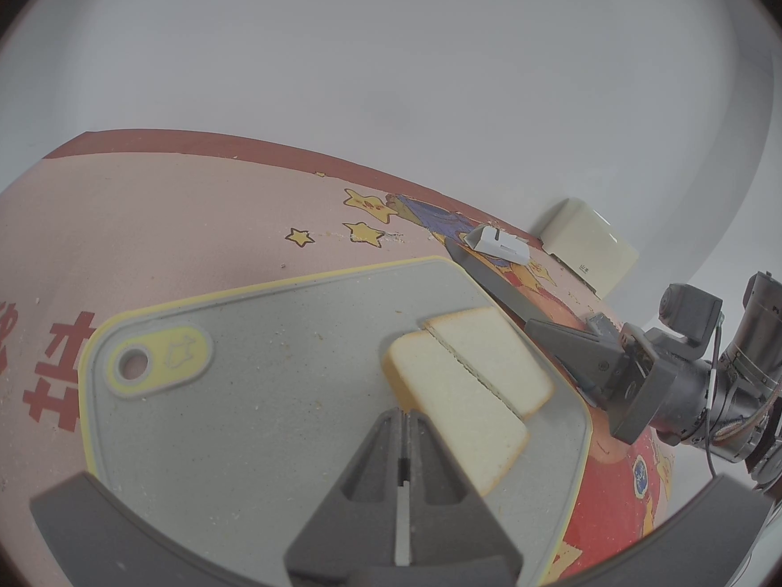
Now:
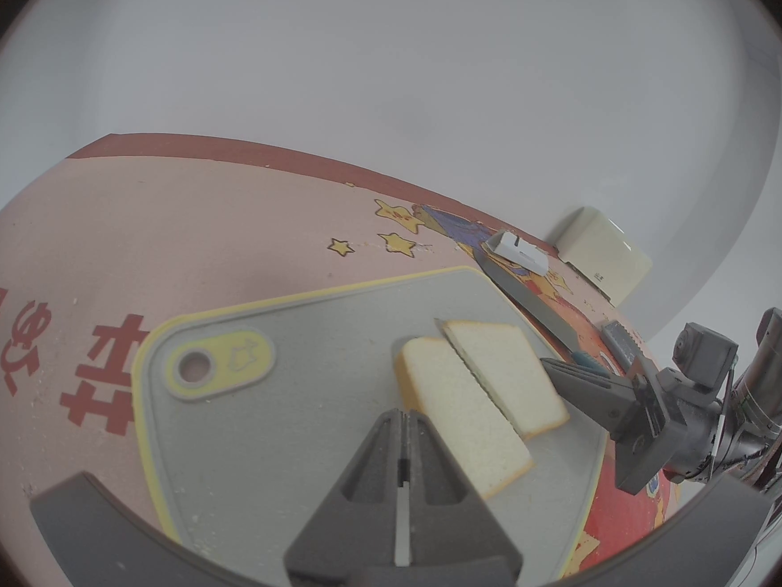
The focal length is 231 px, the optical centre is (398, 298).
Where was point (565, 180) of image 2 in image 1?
[548, 171]
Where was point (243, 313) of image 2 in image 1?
[186, 308]
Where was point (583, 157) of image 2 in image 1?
[567, 147]
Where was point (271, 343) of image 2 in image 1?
[210, 339]
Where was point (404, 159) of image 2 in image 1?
[380, 148]
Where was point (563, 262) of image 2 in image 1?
[547, 253]
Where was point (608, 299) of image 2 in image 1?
[594, 291]
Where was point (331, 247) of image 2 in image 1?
[289, 237]
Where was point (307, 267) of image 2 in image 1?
[260, 258]
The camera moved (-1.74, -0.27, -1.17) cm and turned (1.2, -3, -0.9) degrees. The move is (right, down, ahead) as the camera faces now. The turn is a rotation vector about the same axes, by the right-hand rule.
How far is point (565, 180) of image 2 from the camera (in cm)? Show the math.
Same point in image 1: (548, 171)
Lens distortion: too large to triangulate
Estimated depth ≈ 44.4 cm
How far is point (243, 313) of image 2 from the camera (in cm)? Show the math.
Same point in image 1: (186, 308)
Lens distortion: too large to triangulate
Estimated depth ≈ 9.8 cm
